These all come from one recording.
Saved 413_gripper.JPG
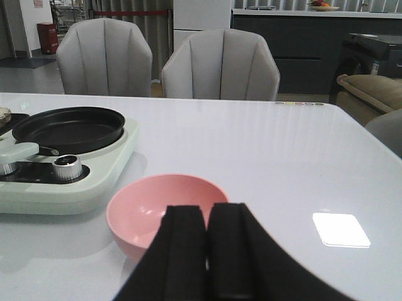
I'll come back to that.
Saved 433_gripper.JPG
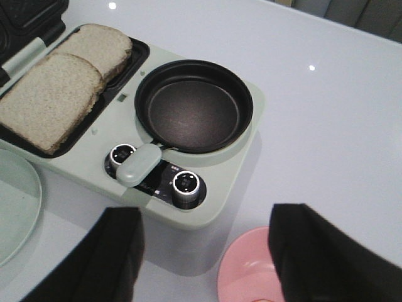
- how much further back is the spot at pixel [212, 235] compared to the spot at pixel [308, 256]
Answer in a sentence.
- The spot at pixel [212, 235] is more remote from the camera than the spot at pixel [308, 256] by 0.327 metres.
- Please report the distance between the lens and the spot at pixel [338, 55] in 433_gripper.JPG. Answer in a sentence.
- The camera depth at the spot at pixel [338, 55] in 433_gripper.JPG is 0.635 metres.
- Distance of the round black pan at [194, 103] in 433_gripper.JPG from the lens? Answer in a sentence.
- The z-distance from the camera to the round black pan at [194, 103] in 433_gripper.JPG is 0.455 metres.
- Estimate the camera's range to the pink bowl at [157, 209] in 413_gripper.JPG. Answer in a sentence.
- The pink bowl at [157, 209] in 413_gripper.JPG appears at a camera distance of 0.377 metres.
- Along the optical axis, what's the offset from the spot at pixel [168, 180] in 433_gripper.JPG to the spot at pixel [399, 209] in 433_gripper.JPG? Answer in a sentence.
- Depth-wise, the spot at pixel [399, 209] in 433_gripper.JPG exceeds the spot at pixel [168, 180] in 433_gripper.JPG by 0.076 metres.
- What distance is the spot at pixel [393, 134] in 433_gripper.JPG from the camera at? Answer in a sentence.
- The spot at pixel [393, 134] in 433_gripper.JPG lies at roughly 0.531 metres from the camera.
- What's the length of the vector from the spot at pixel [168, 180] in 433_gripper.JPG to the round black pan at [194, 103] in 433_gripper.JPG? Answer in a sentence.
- The Euclidean distance from the spot at pixel [168, 180] in 433_gripper.JPG to the round black pan at [194, 103] in 433_gripper.JPG measures 0.134 metres.
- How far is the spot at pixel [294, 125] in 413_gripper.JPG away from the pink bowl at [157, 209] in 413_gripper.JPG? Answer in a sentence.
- The spot at pixel [294, 125] in 413_gripper.JPG and the pink bowl at [157, 209] in 413_gripper.JPG are 0.462 metres apart.
